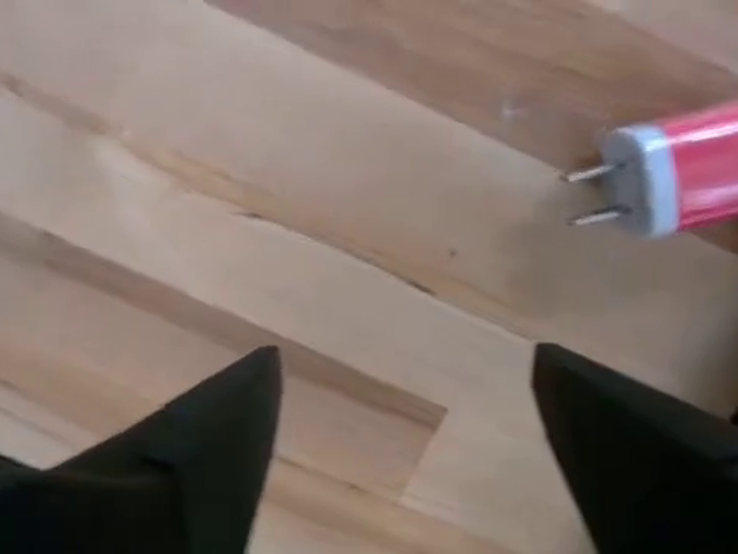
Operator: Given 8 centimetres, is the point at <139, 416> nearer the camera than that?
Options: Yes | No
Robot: No
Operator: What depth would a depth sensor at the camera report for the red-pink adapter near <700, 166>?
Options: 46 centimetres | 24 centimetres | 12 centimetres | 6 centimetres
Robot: 12 centimetres
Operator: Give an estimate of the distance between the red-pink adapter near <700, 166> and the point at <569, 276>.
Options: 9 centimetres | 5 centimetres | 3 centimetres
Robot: 5 centimetres
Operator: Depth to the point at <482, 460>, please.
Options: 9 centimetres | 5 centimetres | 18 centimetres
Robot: 18 centimetres
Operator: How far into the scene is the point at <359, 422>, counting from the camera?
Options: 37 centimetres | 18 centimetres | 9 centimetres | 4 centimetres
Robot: 18 centimetres
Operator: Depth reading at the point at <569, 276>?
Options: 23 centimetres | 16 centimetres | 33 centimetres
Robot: 16 centimetres
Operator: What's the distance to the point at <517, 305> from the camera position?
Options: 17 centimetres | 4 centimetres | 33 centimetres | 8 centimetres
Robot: 17 centimetres
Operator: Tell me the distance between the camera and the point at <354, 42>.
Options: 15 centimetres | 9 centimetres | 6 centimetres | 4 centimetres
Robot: 15 centimetres
